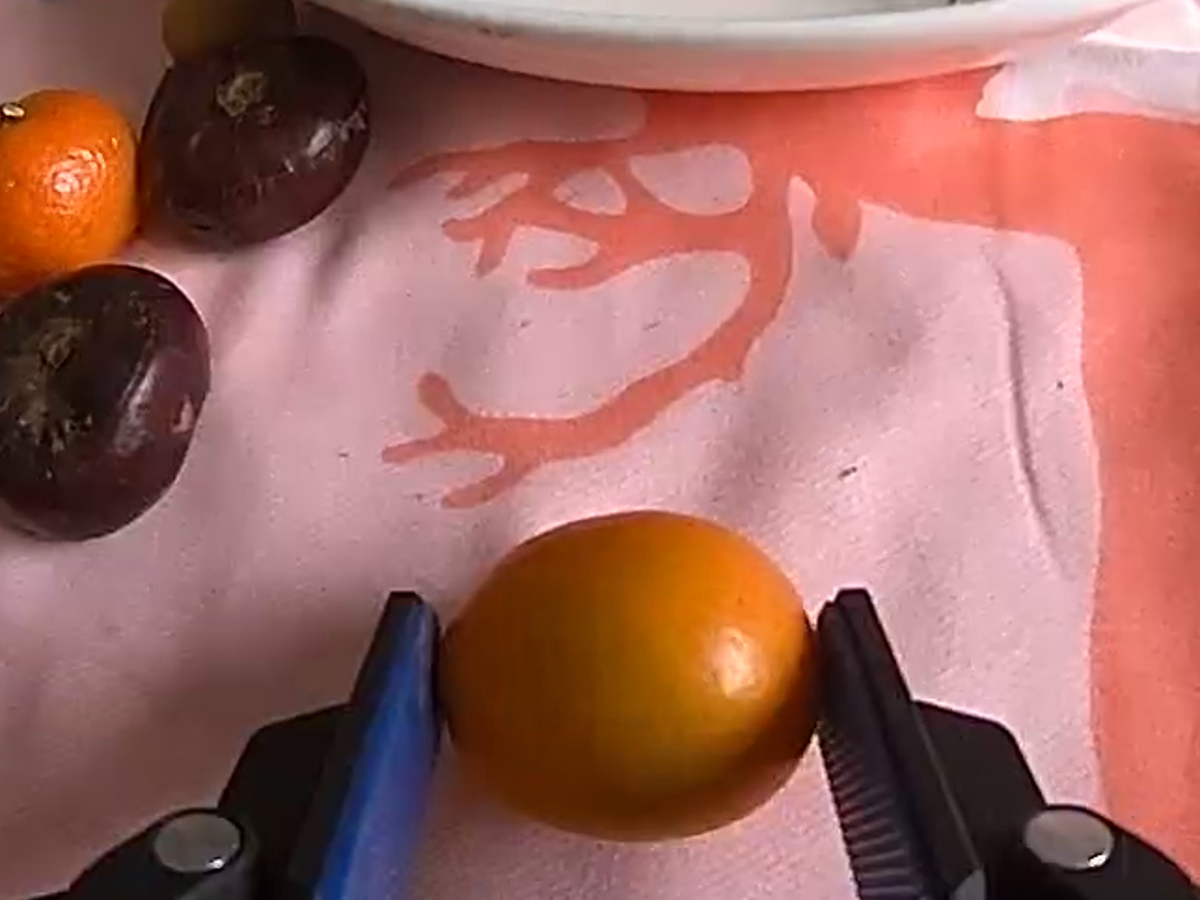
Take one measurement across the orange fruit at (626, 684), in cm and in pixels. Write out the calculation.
Physical span ~ 3.3 cm
Edges: (622, 513), (630, 841)
Apparent span = sqrt((630 - 622)**2 + (841 - 513)**2) = 328 px
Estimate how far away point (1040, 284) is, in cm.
16.1
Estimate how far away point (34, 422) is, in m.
0.143
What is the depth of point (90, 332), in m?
0.150
